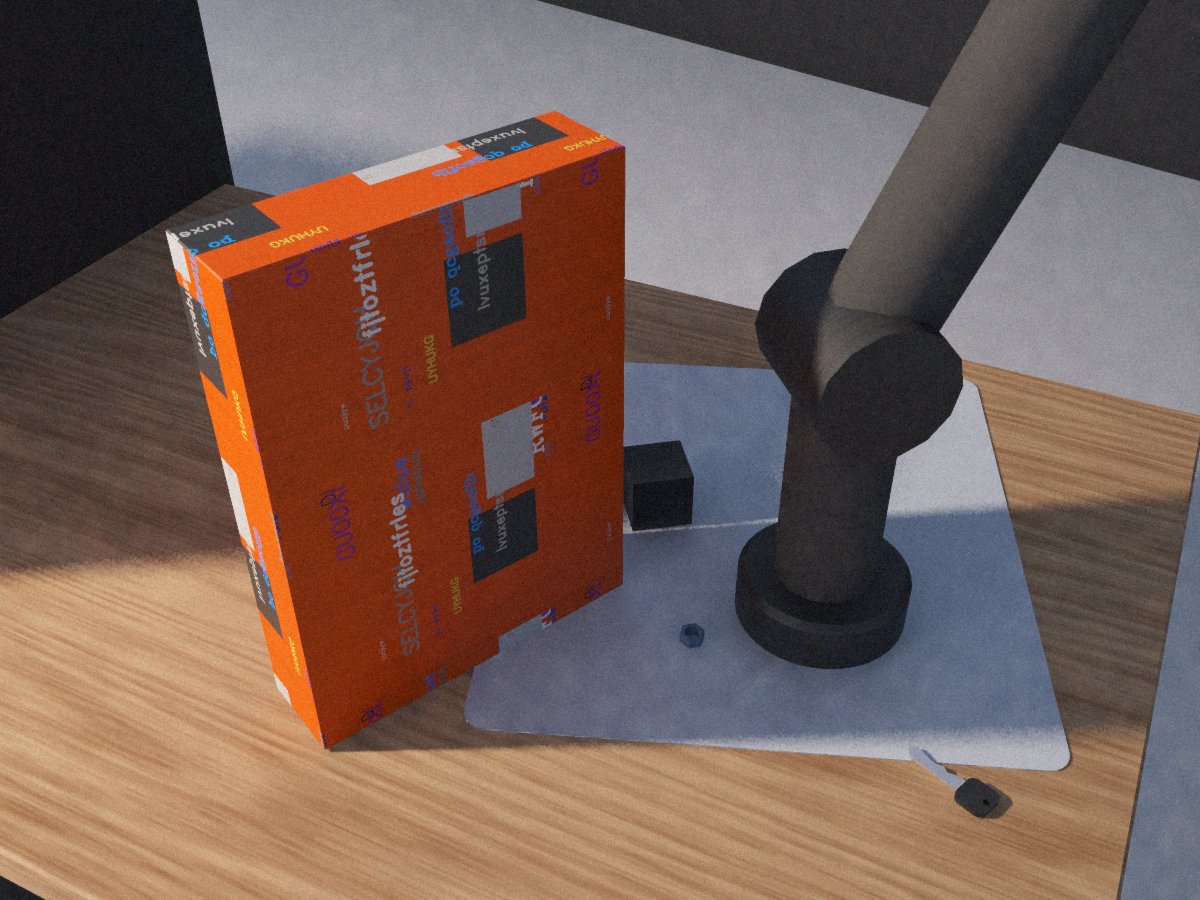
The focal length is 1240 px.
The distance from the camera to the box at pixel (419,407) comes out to five hundred seventy-seven millimetres.
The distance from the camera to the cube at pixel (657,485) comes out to seven hundred seventy-one millimetres.
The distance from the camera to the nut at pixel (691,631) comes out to seven hundred seventeen millimetres.
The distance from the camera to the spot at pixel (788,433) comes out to six hundred fifty-six millimetres.
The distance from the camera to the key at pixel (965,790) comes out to six hundred twenty-seven millimetres.
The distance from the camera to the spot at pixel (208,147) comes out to one thousand one hundred sixty-eight millimetres.
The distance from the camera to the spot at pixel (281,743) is six hundred fifty-eight millimetres.
